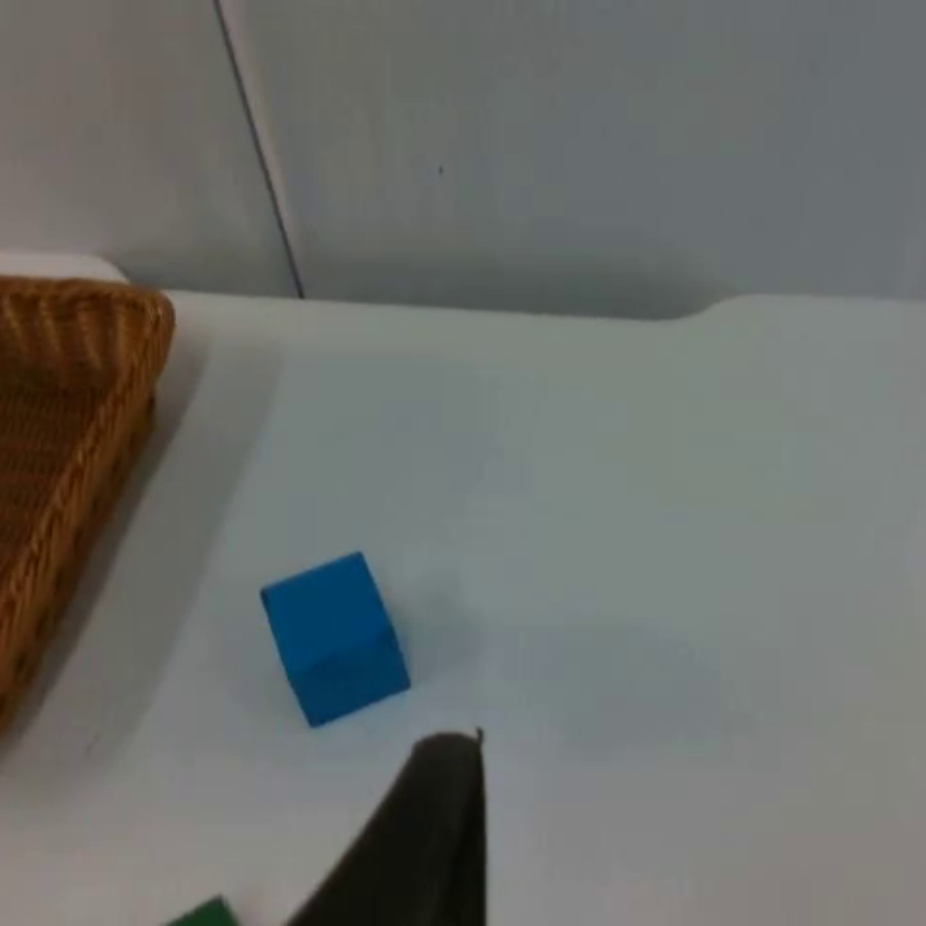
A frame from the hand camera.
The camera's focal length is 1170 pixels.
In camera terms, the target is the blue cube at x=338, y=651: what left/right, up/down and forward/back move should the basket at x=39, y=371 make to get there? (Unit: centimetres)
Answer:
20.1 cm right, 13.9 cm down, 17.6 cm back.
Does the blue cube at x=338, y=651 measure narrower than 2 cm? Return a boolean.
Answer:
False
